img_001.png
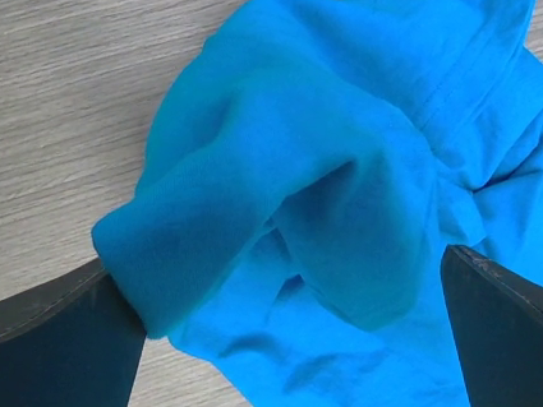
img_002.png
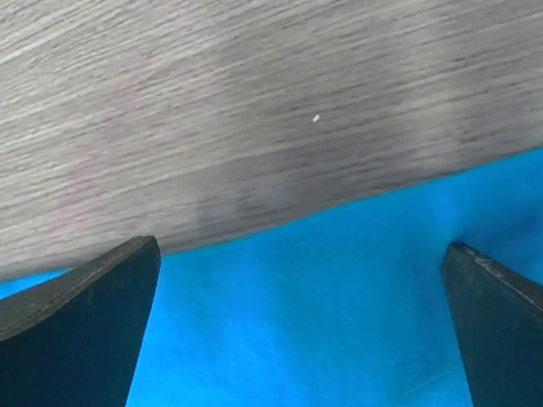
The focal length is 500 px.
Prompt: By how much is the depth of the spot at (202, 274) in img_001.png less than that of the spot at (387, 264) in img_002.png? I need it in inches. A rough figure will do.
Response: 1 in

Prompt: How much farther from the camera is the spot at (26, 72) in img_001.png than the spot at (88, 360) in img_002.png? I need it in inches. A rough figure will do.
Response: 6 in

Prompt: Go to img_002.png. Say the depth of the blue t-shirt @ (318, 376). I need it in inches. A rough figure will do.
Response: About 7 in

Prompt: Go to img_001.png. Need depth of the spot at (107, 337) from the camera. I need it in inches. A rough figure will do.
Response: About 5 in

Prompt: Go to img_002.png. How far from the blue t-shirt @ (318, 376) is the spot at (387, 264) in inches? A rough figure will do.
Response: About 2 in

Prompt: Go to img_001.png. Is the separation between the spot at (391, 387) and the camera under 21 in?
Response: Yes

